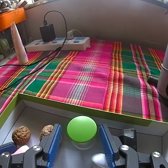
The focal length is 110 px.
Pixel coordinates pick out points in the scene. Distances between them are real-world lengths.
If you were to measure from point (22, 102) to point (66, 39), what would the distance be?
10.89 inches

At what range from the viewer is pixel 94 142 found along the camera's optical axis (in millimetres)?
122

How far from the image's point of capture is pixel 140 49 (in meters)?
0.344

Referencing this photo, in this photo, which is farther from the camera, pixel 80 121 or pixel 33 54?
pixel 33 54

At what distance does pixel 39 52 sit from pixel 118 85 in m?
0.308

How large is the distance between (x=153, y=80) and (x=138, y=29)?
29.1cm

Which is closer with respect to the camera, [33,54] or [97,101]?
[97,101]

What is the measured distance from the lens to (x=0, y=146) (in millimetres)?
89

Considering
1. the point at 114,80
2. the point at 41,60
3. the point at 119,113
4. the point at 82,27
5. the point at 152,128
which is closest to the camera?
the point at 152,128

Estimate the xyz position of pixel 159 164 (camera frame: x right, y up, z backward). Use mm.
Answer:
(54, -53, -46)

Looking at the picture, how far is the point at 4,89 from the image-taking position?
0.220 metres

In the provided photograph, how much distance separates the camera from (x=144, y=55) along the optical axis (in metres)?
0.308

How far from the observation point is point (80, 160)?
10.7 centimetres

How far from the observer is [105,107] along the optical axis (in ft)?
0.548

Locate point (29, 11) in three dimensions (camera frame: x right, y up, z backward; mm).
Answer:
(-267, 388, -424)

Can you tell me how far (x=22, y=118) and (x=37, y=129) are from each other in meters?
0.041

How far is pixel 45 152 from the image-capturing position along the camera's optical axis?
0.214 ft
